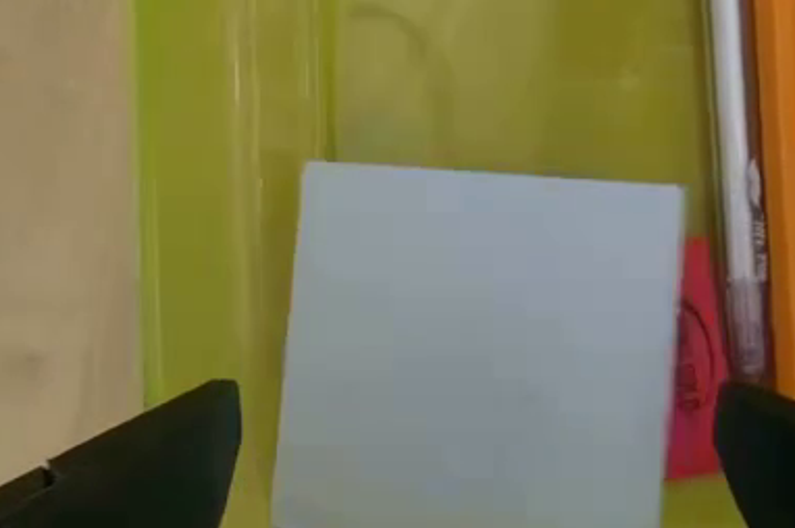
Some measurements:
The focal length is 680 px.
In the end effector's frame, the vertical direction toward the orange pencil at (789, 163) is up.
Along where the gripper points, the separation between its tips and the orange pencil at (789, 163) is 4 centimeters.
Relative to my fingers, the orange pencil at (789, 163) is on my right.
